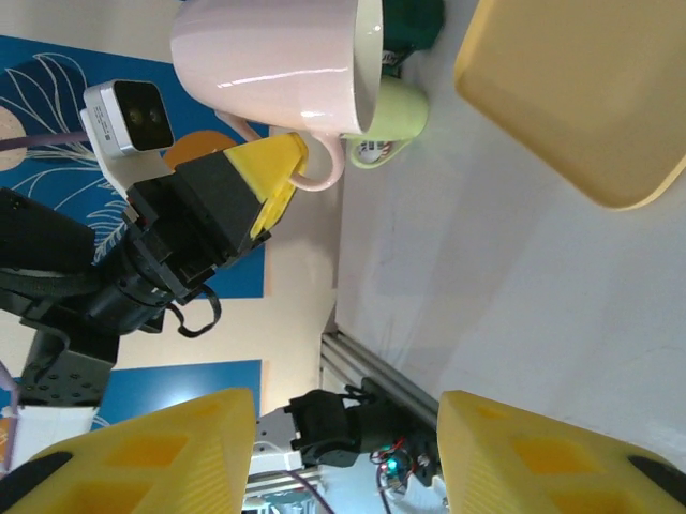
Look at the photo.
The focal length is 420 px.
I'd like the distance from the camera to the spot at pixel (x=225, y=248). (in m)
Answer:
Depth: 0.254 meters.
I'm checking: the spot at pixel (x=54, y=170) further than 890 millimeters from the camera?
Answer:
no
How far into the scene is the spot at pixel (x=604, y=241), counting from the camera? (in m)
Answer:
The spot at pixel (x=604, y=241) sits about 0.307 meters away.
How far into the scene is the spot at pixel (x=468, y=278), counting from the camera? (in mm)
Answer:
About 448 millimeters.
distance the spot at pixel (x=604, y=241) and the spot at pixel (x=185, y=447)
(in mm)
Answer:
Somewhere around 328 millimeters.
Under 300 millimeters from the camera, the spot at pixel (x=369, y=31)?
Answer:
yes
